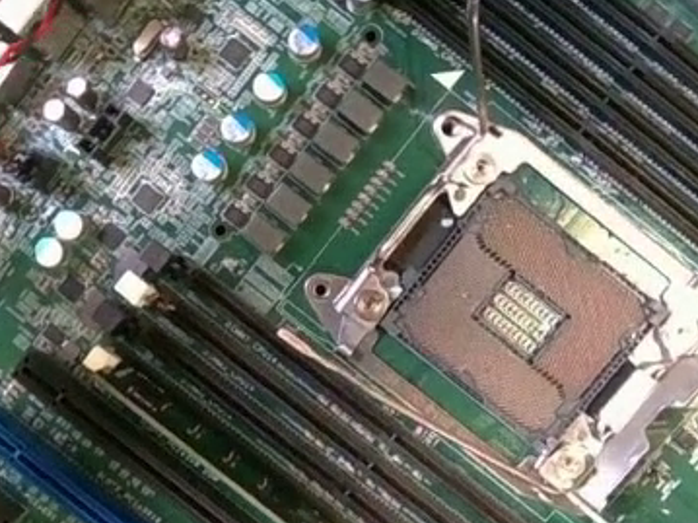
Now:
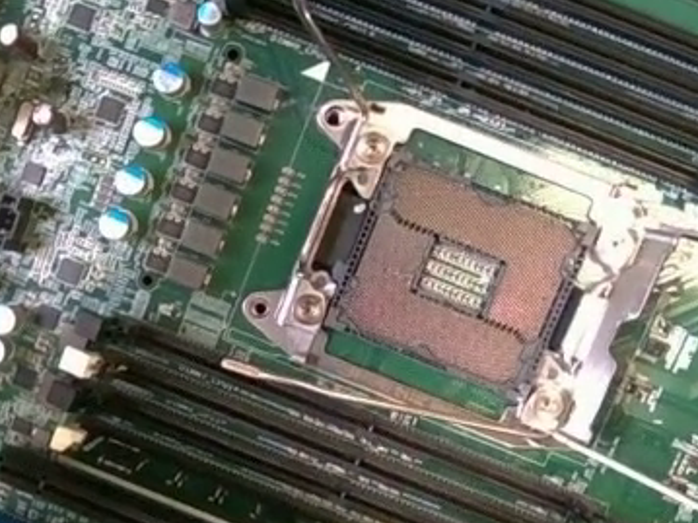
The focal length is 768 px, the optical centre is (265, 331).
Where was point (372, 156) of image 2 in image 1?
[476, 176]
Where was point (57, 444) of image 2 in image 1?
[91, 362]
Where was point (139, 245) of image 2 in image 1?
[222, 194]
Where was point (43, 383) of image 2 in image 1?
[89, 300]
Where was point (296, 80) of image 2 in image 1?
[424, 80]
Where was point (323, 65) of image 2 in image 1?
[455, 73]
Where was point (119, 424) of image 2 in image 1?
[150, 361]
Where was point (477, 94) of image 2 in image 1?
[594, 147]
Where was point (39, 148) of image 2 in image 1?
[153, 69]
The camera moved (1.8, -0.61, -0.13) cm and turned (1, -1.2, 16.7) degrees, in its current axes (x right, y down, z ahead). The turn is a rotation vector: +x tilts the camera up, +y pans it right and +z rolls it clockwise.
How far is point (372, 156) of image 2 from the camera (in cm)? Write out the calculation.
Match in image 1: (476, 176)
Lens distortion: small
Without the rotation = (476, 176) rotated by (-1, 1.2, -16.7) degrees = (441, 133)
Parallax in x = 441 − 372 = 69 px
Pixels from centre = 441 − 265 = 176 px
Depth = (focal length × move right − pixels from centre × move ahead) ÷ parallax = (768 × 1.8 − 176 × (-0.13)) ÷ 69 = (1382.4 − (-22.88)) ÷ 69 = 1405.28 ÷ 69 = 20.4 cm
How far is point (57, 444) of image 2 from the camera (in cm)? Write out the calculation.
Match in image 1: (91, 362)
Lens distortion: small
Without the rotation = (91, 362) rotated by (-1, 1.2, -16.7) degrees = (125, 421)
Parallax in x = 125 − 57 = 68 px
Pixels from centre = 125 − 265 = -140 px
Depth = (focal length × move right − pixels from centre × move ahead) ÷ parallax = (768 × 1.8 − (-140) × (-0.13)) ÷ 68 = (1382.4 − 18.2) ÷ 68 = 1364.2 ÷ 68 = 20.1 cm
